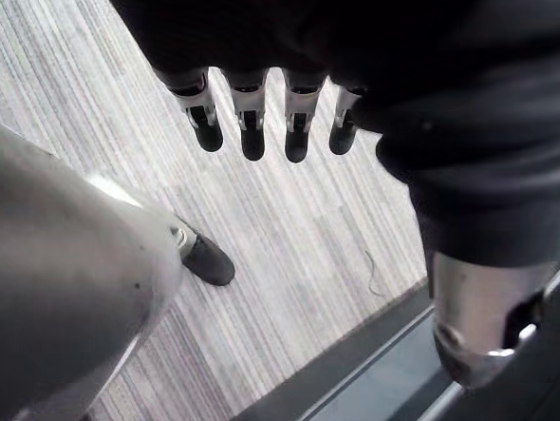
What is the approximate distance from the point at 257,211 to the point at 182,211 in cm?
15.2

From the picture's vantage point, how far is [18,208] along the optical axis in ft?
0.337

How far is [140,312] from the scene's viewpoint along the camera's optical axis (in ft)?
0.543

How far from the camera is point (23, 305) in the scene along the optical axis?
0.090 m

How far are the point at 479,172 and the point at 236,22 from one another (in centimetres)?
6.7

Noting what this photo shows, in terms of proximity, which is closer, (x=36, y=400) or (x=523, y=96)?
(x=523, y=96)

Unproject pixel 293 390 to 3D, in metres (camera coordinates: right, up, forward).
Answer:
(0.026, -0.334, 0.522)

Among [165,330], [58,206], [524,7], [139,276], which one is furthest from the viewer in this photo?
[165,330]

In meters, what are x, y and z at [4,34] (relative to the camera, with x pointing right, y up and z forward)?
(-0.492, 0.313, 0.529)

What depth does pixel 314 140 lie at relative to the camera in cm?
69.5

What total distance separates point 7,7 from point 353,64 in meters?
0.774

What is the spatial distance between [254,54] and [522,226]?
82 millimetres

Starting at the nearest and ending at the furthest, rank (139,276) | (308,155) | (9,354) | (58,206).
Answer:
(9,354)
(58,206)
(139,276)
(308,155)

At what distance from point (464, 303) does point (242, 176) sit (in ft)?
1.869

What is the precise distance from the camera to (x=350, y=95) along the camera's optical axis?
0.123 m

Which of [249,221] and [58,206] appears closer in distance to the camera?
[58,206]

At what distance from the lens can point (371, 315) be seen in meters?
0.659

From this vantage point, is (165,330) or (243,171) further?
(243,171)

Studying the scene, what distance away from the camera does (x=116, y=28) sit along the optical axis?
58.8 cm

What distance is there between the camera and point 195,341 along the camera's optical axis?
0.538 metres

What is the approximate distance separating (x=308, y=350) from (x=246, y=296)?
179mm

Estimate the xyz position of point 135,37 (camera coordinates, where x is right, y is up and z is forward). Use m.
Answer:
(-0.043, 0.051, 0.089)

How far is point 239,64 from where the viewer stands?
93 mm
